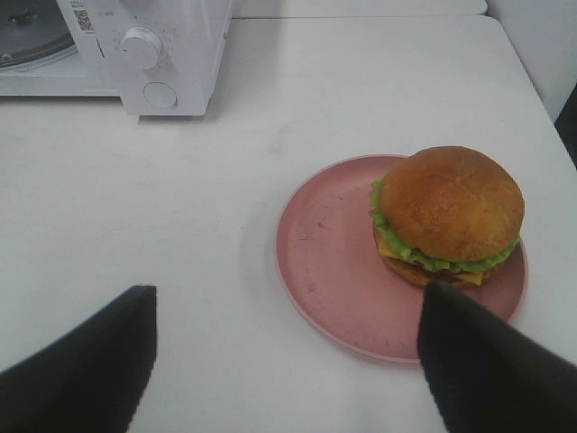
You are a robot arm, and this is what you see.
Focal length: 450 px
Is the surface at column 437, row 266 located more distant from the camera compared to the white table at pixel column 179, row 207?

No

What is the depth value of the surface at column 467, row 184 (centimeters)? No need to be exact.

It's about 33 cm away.

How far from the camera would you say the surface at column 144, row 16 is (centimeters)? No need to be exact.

It's roughly 43 cm from the lens.

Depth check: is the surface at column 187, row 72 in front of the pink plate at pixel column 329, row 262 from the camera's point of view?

No

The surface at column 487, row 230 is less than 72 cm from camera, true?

Yes

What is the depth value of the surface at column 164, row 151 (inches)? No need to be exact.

That's 20 in.

